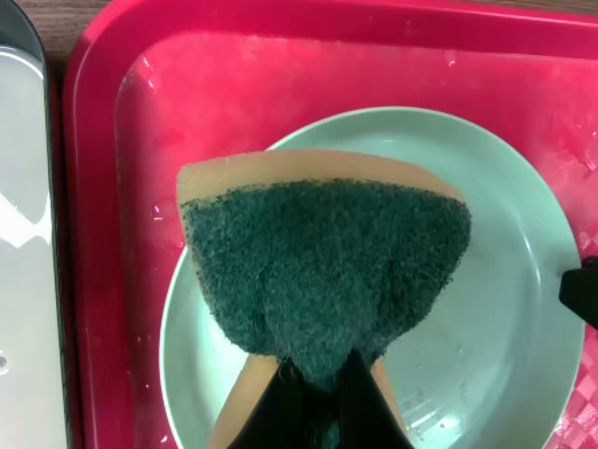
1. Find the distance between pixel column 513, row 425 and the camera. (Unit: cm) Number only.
20.6
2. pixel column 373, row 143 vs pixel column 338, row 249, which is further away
pixel column 373, row 143
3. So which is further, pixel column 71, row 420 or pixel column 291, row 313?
pixel column 71, row 420
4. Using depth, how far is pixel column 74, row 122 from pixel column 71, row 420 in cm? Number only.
10.1
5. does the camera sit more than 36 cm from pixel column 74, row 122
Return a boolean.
False
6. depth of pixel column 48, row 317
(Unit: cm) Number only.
16.5
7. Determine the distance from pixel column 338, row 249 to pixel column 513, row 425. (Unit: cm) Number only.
17.9
